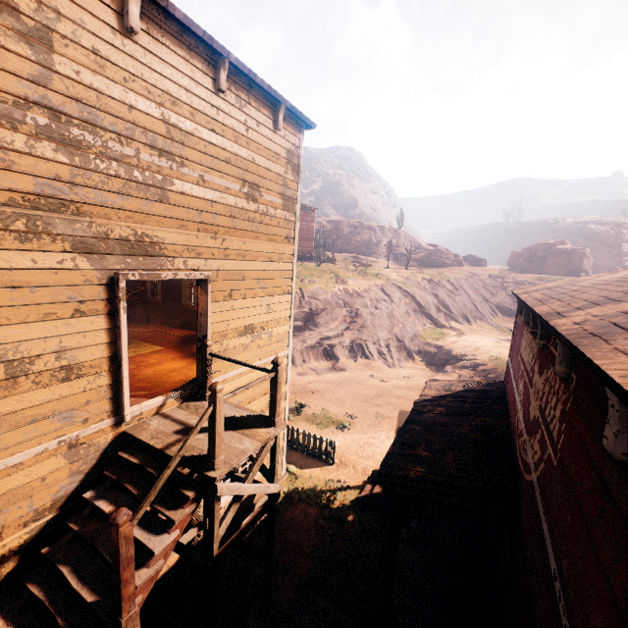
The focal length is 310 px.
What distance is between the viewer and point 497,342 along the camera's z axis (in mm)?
25438

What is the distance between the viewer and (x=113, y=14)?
13.5 feet

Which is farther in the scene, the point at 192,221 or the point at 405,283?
the point at 405,283

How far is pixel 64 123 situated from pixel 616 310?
6.56m

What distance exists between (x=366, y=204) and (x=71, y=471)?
239 feet

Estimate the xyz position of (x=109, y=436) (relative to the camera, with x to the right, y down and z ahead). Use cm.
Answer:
(-316, 188, 484)

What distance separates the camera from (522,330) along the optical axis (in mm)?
7723

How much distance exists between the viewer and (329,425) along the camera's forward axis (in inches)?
572

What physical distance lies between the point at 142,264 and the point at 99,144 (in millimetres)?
1657

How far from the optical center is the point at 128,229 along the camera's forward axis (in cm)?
464

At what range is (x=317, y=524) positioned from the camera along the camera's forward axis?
30.2ft

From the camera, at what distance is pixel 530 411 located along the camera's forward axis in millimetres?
5156

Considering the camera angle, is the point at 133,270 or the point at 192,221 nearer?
the point at 133,270

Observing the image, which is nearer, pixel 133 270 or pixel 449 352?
pixel 133 270

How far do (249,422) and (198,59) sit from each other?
619 cm

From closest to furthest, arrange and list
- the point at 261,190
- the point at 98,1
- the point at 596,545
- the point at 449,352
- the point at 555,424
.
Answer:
the point at 596,545
the point at 555,424
the point at 98,1
the point at 261,190
the point at 449,352

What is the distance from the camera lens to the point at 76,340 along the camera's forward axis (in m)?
4.25

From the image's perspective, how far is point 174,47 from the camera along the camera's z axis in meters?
4.87

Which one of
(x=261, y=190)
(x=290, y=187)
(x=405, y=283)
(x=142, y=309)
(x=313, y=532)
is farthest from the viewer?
(x=405, y=283)

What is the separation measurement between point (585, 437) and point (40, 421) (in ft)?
19.6

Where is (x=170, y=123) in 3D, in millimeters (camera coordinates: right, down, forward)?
(-2278, -3025, 4977)

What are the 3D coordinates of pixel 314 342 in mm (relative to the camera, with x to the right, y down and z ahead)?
(38, 2228, 24172)

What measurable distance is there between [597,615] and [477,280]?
4580 centimetres
